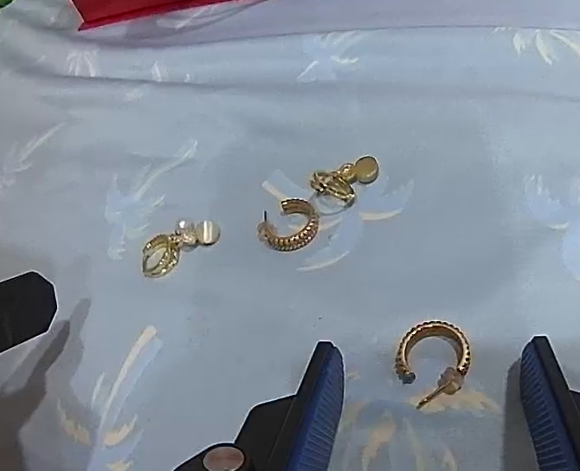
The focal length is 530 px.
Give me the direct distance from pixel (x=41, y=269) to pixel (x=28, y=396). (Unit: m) 0.054 m
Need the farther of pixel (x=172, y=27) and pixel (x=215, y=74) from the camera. Pixel (x=172, y=27)
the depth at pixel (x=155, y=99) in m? 0.245 m
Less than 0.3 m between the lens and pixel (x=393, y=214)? Yes
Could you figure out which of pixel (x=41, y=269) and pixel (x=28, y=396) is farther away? Pixel (x=41, y=269)
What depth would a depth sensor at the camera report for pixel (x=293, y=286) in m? 0.155 m
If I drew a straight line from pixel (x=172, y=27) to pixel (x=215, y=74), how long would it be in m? 0.082 m
